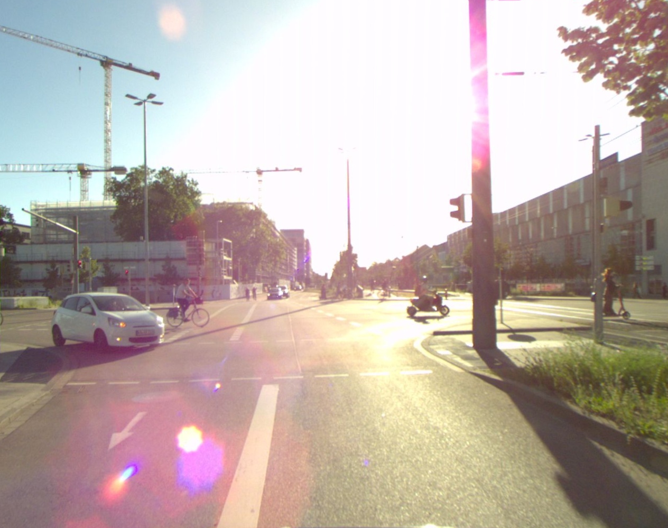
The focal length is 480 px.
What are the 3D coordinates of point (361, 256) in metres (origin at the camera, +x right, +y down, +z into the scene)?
(2.40, -0.65, 51.69)

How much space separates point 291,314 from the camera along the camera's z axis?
2513 centimetres

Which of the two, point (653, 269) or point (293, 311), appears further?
point (653, 269)

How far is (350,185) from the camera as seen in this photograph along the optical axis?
47520 millimetres

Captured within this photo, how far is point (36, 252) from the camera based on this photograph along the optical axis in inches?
2705

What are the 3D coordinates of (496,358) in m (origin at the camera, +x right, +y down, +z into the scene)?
(3.10, 1.88, 9.79)

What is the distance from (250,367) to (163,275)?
58731 mm

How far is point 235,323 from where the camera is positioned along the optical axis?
19.6 metres

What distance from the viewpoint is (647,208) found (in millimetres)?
62615

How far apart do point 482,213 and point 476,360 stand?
2.99 meters

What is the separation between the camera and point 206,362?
1014cm

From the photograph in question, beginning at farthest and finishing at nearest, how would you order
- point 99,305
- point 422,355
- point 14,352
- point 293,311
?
1. point 293,311
2. point 99,305
3. point 14,352
4. point 422,355

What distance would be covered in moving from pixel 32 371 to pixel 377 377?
23.5 ft

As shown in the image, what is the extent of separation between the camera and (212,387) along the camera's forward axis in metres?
7.87

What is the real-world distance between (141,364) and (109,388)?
2.21m

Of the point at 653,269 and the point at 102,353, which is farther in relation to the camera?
the point at 653,269

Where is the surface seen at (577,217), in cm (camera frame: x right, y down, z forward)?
(3684, -690, 7947)

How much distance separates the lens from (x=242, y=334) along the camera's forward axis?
51.3 ft

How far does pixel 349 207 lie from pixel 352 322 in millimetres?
28894

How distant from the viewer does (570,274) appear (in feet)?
239

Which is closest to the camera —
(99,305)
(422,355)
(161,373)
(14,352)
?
(161,373)

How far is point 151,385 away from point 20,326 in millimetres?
15735

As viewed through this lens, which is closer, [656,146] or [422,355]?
[422,355]
